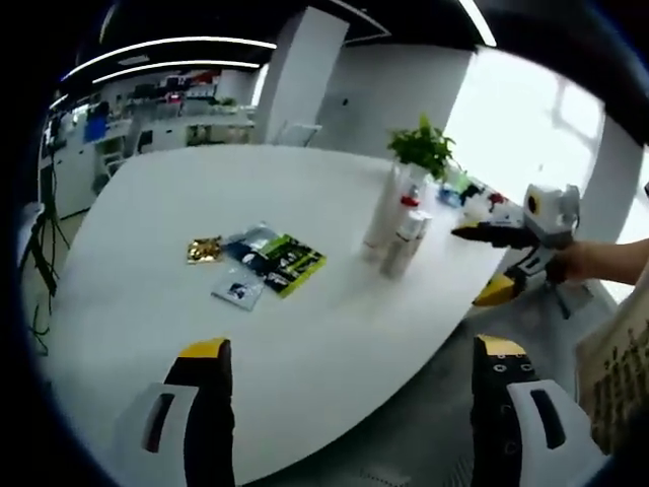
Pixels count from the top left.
Prompt: Pixel <376, 153> or pixel <392, 408>, which one's closer? Reply in plain English.
Response: Pixel <392, 408> sits closer.

Prompt: Would pixel <264, 131> be more than 200 inches from the camera in this shot? Write 1 for yes and 0 for no.
Response: 0

Prompt: Work out how far pixel <184, 252> is from the camera's viewpoint. I need it in inches. Reply in plain English.
Response: Estimated at 11.0 inches.

Prompt: Is pixel <304, 388> set back farther from the camera than pixel <233, 276>? Write 1 for yes and 0 for no.
Response: 0

Prompt: Is pixel <335, 198> less than 39 inches from the camera? Write 1 for yes and 0 for no.
Response: 1

